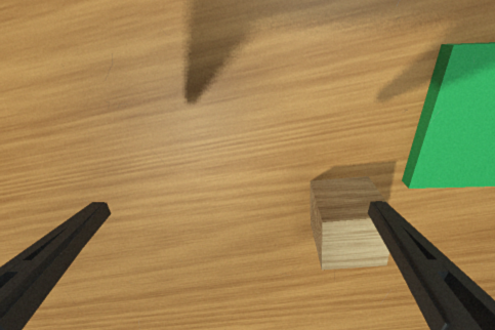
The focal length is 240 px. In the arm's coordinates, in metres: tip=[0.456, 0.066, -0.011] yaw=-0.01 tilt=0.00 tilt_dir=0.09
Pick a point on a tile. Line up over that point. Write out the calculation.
Tile: at (471, 119)
Spot straight below the gripper: (248, 135)
Offset right in the image ~ 0.130 m
Offset up in the image ~ 0.013 m
Image right, in the arm's axes = (cos(yaw), sin(yaw)) = (cos(-0.01), sin(-0.01)) = (1.000, -0.010)
Image up, in the arm's axes = (-sin(yaw), cos(yaw)) = (0.010, 1.000)
Move = offset right * image right + offset up * image up = 0.130 * (1.000, -0.010) + 0.013 * (0.010, 1.000) = (0.130, 0.012) m
Goal = tip + move = (0.456, 0.066) + (0.130, 0.012) = (0.586, 0.078) m
Distance to move = sqrt(0.130**2 + 0.012**2) = 0.131 m
Lined up to begin with (within 0.02 m)? 0.131 >= 0.02, so no
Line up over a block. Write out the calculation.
Block: at (345, 223)
Spot straight below the gripper: (248, 135)
Offset right in the image ~ 0.055 m
Offset up in the image ~ -0.036 m
Image right, in the arm's axes = (cos(yaw), sin(yaw)) = (cos(-0.01), sin(-0.01)) = (1.000, -0.010)
Image up, in the arm's axes = (-sin(yaw), cos(yaw)) = (0.010, 1.000)
Move = offset right * image right + offset up * image up = 0.055 * (1.000, -0.010) + (-0.036) * (0.010, 1.000) = (0.055, -0.037) m
Goal = tip + move = (0.456, 0.066) + (0.055, -0.037) = (0.511, 0.029) m
Distance to move = sqrt(0.055**2 + (-0.037)**2) = 0.066 m
Lined up to begin with (within 0.02 m)? 0.066 >= 0.02, so no
